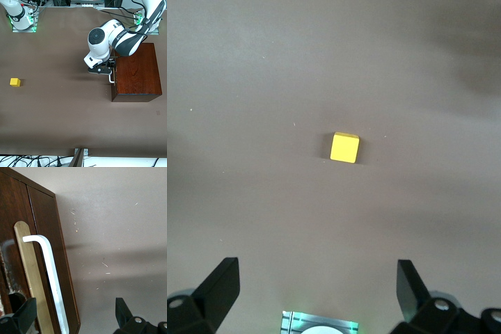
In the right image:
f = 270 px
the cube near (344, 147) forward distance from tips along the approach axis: 37.0 centimeters
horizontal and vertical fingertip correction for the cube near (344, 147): 2.7 centimeters right; 5.8 centimeters up
